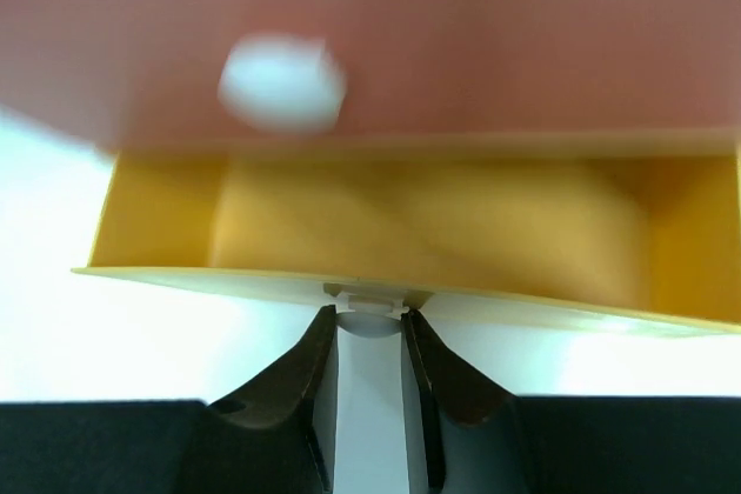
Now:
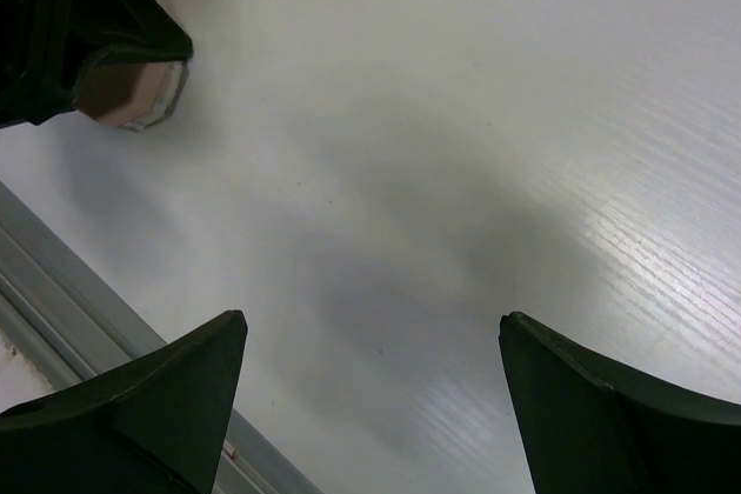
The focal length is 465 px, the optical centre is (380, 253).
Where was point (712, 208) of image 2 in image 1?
out of view
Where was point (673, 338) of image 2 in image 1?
out of view
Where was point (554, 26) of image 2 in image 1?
out of view
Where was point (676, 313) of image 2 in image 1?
out of view
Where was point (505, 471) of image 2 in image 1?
out of view
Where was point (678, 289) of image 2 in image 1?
out of view
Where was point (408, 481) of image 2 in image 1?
out of view
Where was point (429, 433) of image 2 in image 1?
out of view
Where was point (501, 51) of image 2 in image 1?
out of view
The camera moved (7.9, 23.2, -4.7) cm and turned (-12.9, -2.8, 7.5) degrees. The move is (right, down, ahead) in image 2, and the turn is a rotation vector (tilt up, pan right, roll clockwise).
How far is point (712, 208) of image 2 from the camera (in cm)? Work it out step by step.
Match in image 1: out of view, so can't triangulate
Depth by eye ~ 17.4 cm
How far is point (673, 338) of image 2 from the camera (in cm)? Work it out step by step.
Match in image 1: out of view, so can't triangulate
Depth by eye ~ 18.0 cm
